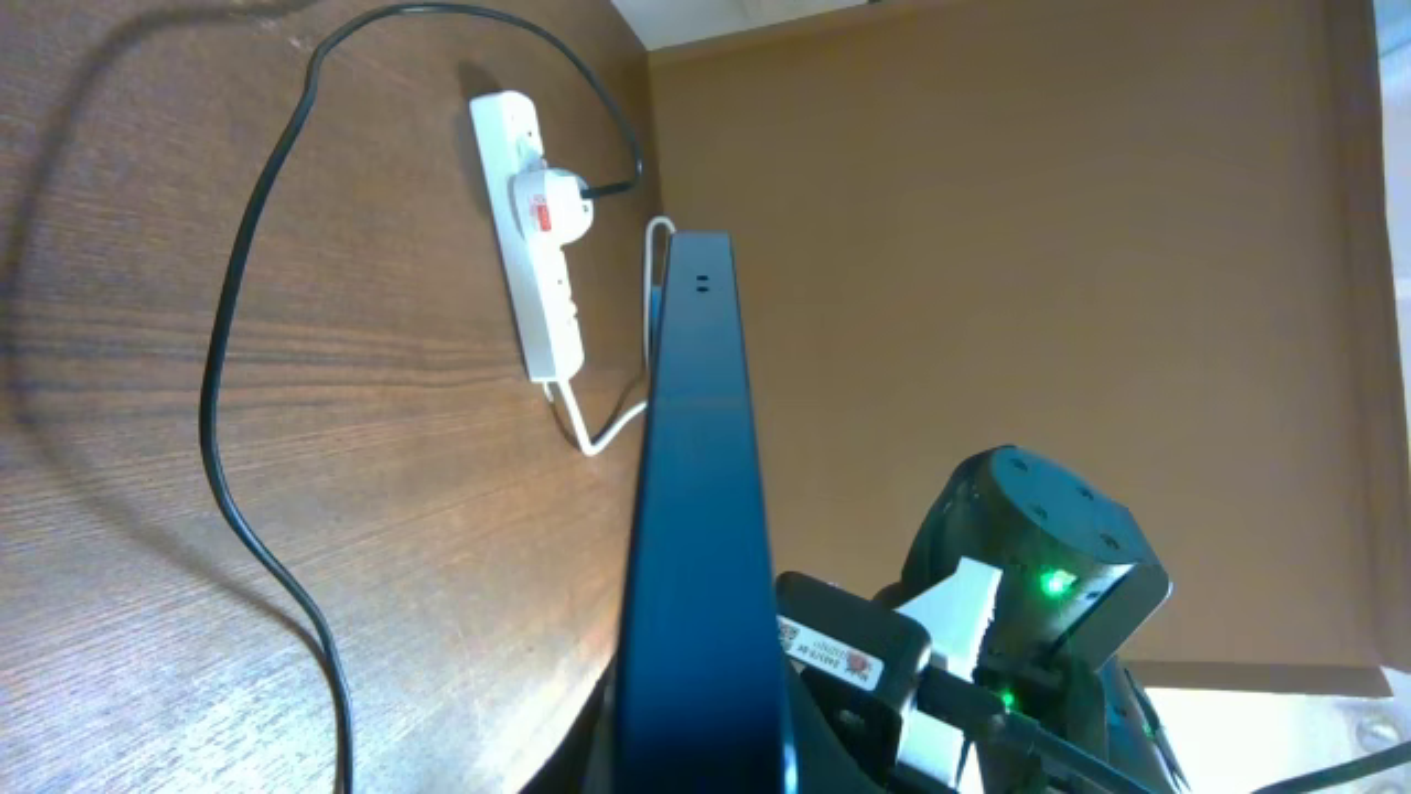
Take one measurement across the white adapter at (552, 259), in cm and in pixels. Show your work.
Actual span ≈ 20.2 cm
Endpoints: (516, 93), (577, 369)
Span in the image = √((577 - 516)² + (369 - 93)²) = 283 px
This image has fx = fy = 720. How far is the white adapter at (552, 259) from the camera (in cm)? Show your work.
Distance from the camera = focal length × actual span / span in the image = 720 × 20.2 / 283 = 51.4 cm
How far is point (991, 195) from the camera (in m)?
0.854
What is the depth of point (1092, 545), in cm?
23.2
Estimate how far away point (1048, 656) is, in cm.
25.2
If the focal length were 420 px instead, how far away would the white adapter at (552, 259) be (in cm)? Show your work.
Distance from the camera = focal length × actual span / span in the image = 420 × 20.2 / 283 = 30.0 cm
